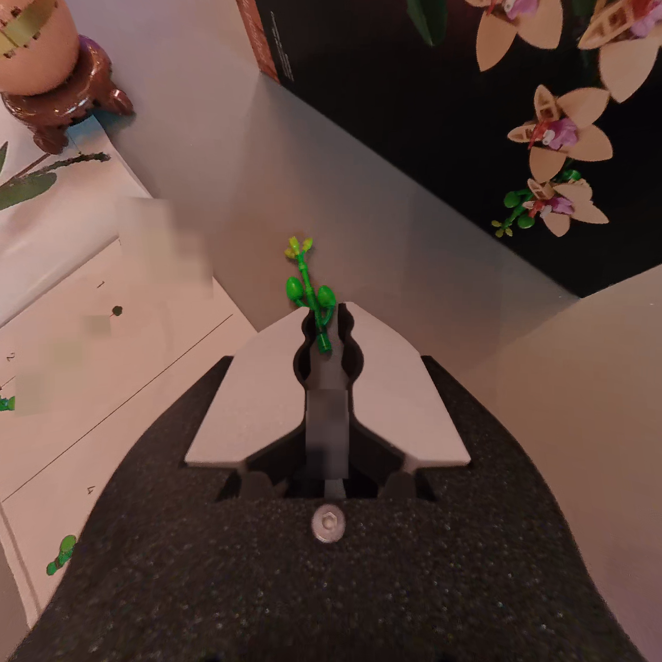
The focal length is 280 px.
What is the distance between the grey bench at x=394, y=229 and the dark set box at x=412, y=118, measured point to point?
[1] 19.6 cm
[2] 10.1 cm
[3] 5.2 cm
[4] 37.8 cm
3
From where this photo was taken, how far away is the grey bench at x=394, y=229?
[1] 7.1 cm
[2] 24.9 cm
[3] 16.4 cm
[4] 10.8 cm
3
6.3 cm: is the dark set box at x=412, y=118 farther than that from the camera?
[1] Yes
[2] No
1
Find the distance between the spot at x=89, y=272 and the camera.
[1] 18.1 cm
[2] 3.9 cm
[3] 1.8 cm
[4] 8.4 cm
1
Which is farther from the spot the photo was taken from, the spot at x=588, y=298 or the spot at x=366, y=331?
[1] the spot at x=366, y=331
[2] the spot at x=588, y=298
2
